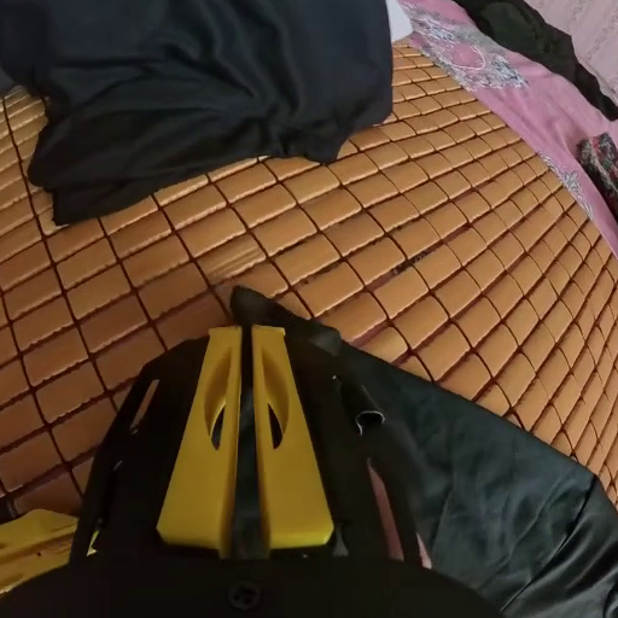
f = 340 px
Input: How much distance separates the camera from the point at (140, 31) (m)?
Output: ~0.159 m.
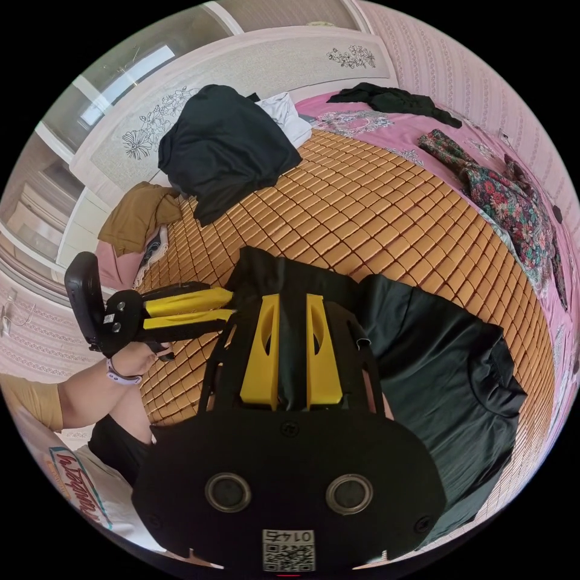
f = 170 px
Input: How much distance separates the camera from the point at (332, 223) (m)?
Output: ~0.250 m.
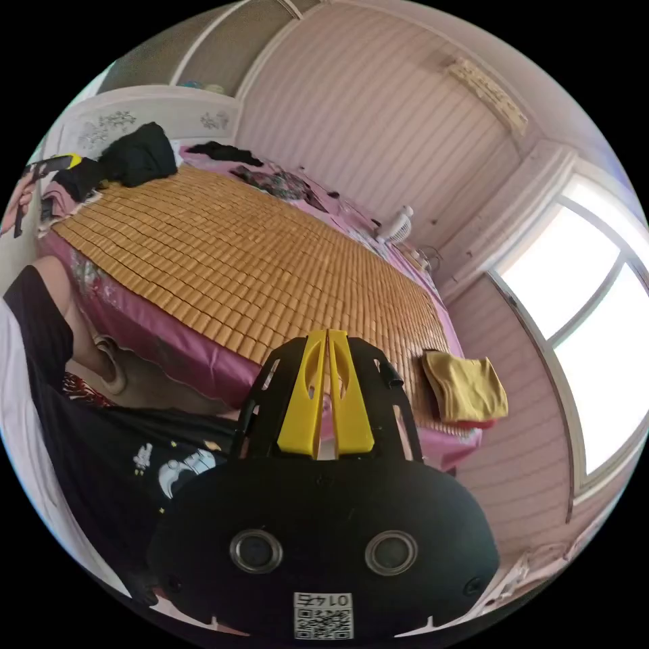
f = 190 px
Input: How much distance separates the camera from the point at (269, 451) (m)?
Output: ~0.056 m.
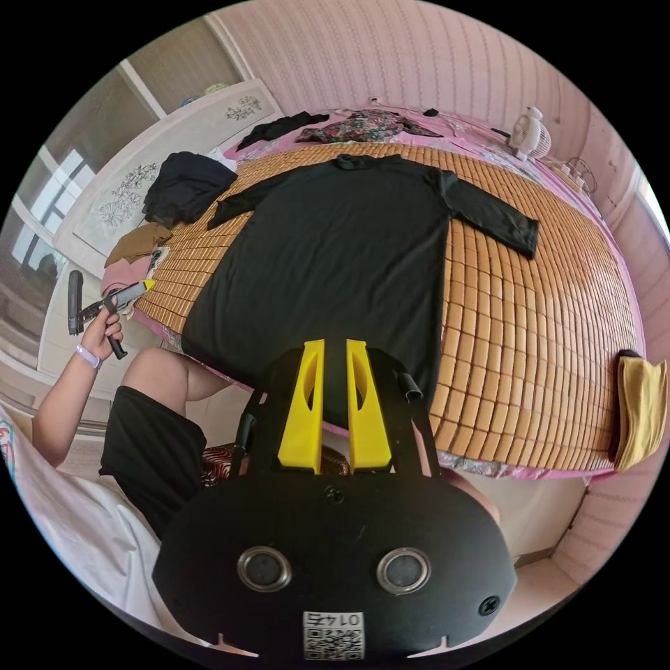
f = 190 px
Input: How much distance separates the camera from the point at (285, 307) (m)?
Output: ~0.300 m.
